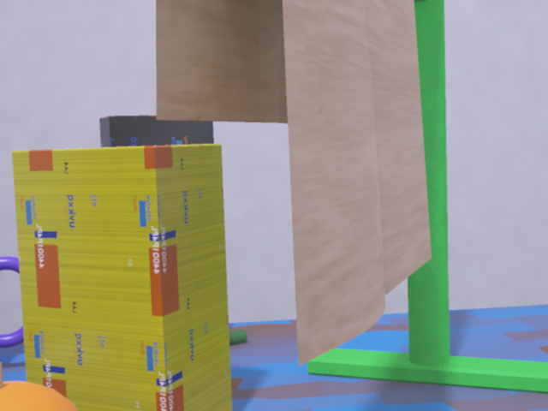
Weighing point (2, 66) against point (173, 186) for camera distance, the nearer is point (173, 186).
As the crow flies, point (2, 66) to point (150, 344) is 303.5 cm.
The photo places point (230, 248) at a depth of 298.7 cm.
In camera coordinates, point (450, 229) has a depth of 279.5 cm.
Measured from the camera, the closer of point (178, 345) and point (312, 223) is point (312, 223).
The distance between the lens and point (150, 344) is 36.3 cm.
